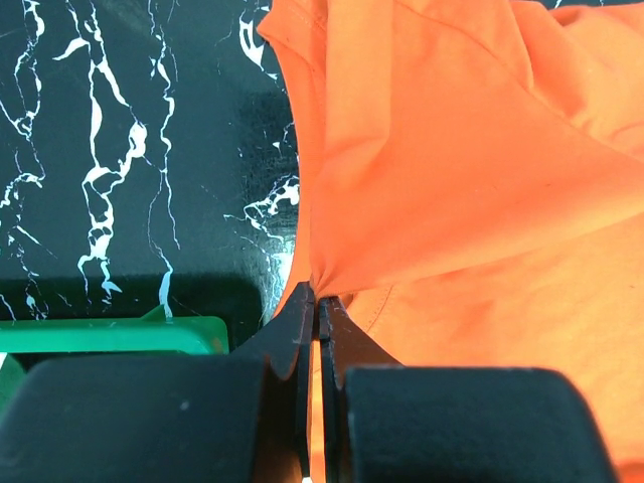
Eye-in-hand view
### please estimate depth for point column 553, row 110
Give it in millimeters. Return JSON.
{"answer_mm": 200}

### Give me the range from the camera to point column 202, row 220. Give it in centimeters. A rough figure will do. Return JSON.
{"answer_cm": 24}

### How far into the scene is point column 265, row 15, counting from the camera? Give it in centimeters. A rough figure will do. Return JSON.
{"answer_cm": 22}

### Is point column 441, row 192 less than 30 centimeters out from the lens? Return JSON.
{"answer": true}

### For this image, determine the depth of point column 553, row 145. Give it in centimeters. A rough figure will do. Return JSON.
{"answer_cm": 20}

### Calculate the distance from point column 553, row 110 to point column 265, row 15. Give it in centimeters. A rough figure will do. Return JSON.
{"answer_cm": 16}

